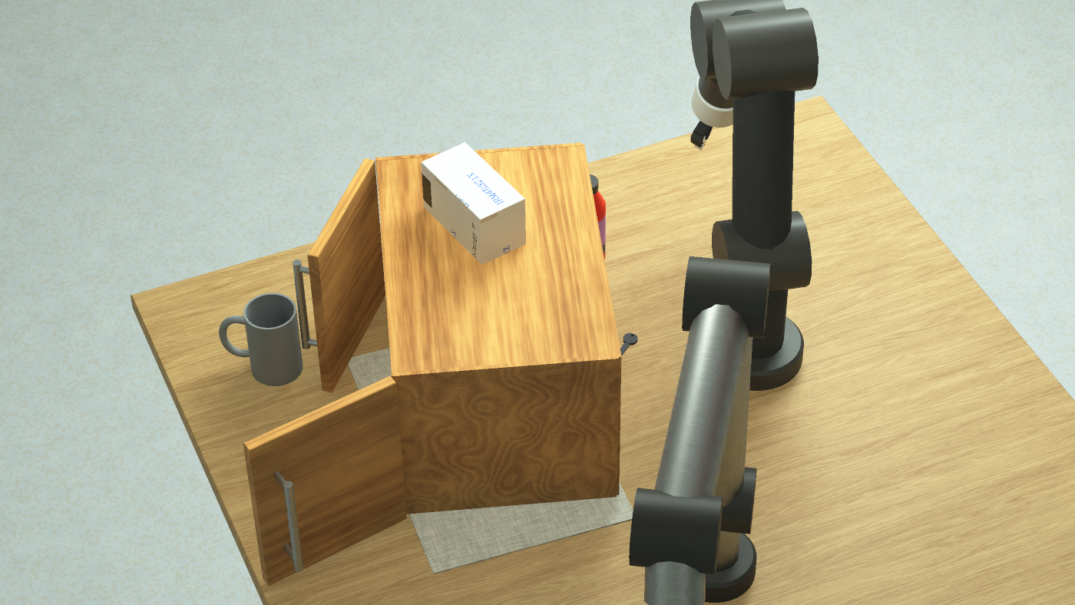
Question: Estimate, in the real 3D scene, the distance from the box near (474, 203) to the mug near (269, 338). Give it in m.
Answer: About 0.35m, straight-line.

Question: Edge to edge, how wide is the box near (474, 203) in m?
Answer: About 0.09m, judging by the image.

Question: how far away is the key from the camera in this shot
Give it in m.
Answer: I'd say 3.08m.

